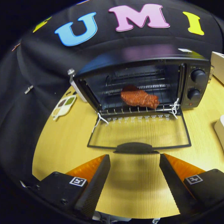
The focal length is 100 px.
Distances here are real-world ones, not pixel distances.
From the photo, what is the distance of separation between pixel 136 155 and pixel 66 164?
0.254 m

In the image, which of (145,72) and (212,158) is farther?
(145,72)

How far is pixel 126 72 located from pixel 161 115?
0.924 feet

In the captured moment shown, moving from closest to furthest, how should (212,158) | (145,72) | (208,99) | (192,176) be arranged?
1. (192,176)
2. (212,158)
3. (208,99)
4. (145,72)

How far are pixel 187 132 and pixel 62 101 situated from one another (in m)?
0.626

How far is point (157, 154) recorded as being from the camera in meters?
0.204

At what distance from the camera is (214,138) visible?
0.149 m

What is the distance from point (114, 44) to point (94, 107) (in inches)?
20.36

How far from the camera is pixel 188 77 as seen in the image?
0.519 ft

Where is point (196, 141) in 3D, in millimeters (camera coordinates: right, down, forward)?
(201, 83, 175)

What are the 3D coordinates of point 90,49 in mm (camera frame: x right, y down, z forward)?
(-171, -476, 550)

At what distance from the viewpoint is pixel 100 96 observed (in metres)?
0.329

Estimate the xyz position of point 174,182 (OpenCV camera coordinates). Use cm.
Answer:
(5.6, 8.1, 6.3)

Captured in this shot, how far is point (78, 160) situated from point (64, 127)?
205mm

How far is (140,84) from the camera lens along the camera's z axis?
0.355m

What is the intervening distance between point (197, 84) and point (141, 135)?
0.208 metres

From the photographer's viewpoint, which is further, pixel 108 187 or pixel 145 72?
pixel 145 72

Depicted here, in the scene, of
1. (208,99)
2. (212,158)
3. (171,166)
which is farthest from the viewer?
(208,99)

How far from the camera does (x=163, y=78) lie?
0.333 m

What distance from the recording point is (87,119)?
1.281 feet

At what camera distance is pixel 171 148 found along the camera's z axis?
0.648ft

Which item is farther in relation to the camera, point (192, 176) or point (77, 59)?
point (77, 59)

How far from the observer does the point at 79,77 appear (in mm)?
232
